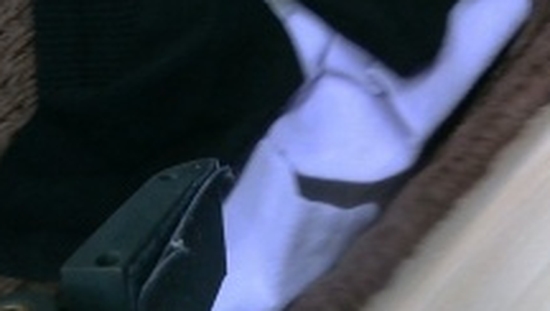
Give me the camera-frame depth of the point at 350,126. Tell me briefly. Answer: 207 mm from the camera.
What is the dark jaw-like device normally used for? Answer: Gripping and picking up objects
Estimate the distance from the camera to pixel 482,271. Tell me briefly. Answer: 234 mm from the camera.
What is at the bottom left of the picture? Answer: A dark robot gripper finger
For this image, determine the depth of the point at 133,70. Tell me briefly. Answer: 218 mm or so.
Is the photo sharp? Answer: No, the photo is blurry and low in resolution.
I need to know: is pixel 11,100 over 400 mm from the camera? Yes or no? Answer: no
